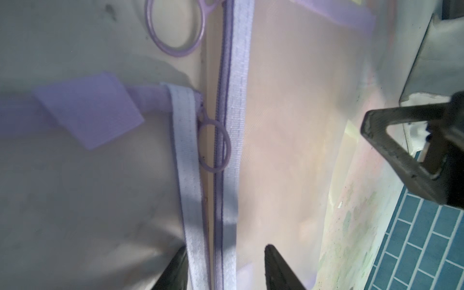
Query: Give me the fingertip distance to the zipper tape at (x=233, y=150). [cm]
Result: 5.3 cm.
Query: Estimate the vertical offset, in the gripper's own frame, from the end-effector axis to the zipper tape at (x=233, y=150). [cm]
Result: Up by 5.0 cm.
